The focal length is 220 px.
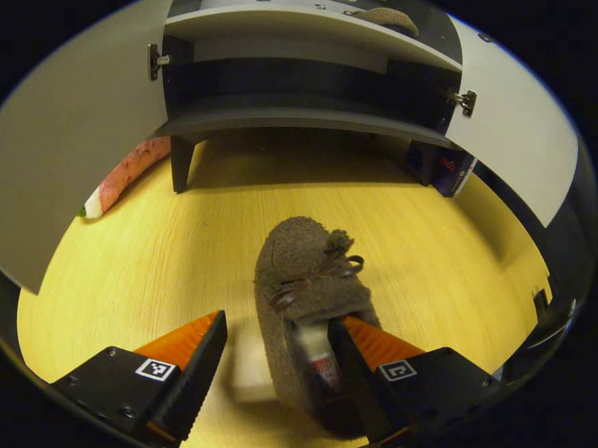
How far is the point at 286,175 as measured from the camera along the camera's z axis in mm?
335

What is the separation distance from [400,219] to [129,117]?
35.9 cm

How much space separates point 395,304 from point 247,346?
0.153 metres

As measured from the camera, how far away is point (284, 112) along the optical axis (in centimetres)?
24.6

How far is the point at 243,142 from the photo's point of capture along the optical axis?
41.4 cm

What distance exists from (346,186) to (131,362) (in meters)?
0.344

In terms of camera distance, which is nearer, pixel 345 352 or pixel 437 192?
pixel 345 352

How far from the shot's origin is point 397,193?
339mm

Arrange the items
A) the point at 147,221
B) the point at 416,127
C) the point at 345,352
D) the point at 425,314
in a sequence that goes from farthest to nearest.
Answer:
1. the point at 416,127
2. the point at 147,221
3. the point at 425,314
4. the point at 345,352

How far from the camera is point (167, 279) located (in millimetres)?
190

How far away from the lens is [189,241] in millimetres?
228

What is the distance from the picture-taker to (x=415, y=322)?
6.98 inches

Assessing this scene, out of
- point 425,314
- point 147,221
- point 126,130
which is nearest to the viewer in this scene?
point 126,130

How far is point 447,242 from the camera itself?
0.274m

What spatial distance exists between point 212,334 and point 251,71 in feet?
1.664

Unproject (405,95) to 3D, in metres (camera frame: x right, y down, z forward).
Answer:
(0.244, -0.322, 0.348)

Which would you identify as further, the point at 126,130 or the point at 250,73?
the point at 250,73

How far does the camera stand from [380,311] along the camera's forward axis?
7.31 inches

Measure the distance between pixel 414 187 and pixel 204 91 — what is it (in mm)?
487

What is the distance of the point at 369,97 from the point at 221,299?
0.563 metres

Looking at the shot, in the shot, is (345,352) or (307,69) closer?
(345,352)

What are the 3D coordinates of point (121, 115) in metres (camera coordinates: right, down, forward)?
(-0.145, -0.108, 0.110)

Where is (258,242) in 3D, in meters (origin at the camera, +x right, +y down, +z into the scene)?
(-0.045, 0.023, 0.239)
